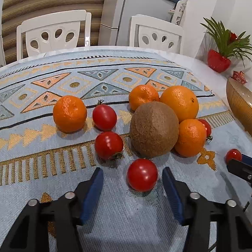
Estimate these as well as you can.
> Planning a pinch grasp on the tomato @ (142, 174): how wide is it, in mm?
About 27 millimeters across.
